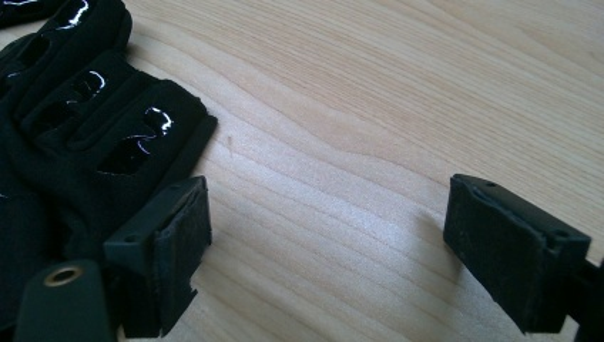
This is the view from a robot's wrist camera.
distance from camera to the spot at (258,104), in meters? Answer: Estimated at 0.130 m.
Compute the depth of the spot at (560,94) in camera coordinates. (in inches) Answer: It's about 5.2 in away.
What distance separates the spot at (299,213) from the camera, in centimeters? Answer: Depth: 10.7 cm.
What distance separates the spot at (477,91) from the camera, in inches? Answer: Somewhere near 5.3 in.
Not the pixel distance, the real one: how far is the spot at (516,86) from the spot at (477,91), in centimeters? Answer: Straight line: 1.8 cm.
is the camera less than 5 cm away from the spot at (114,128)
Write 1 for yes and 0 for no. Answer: 0
